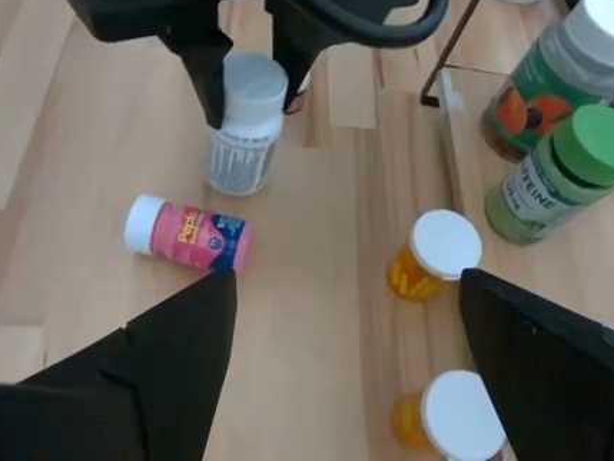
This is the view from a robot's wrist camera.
If each object's y is its pixel distance from the top edge of the image, which is farther from zero, the smaller white bottle at column 242, row 143 or the pink bottle at column 201, row 238? The pink bottle
Which way, right or left in the image, would the green bottle at column 588, row 155 be shoved if the pink bottle at column 201, row 238 were pushed straight into it? Right
If image x increased to the left instead, would the x of the green bottle at column 588, row 155 minus the x of the smaller white bottle at column 242, row 143 be positive or negative? Negative
Which side of the image, left or right, is farther from the pink bottle at column 201, row 238? Right
